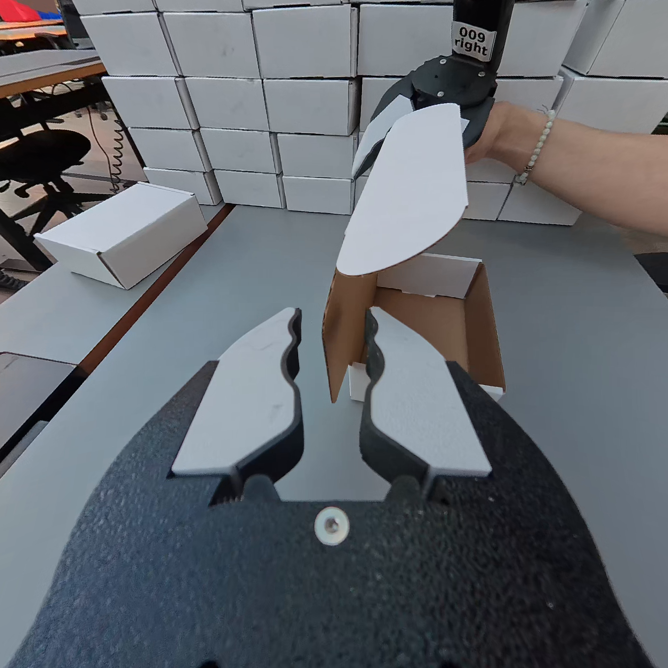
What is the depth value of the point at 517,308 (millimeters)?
The camera is 312 mm from the point at 517,308.

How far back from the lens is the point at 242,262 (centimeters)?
Approximately 37.6 cm.

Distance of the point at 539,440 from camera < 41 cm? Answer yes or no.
yes

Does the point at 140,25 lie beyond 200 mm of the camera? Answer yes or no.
yes

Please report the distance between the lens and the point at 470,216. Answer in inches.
The point at 470,216 sits about 16.9 in away.

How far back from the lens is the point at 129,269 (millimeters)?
Maybe 337 mm.

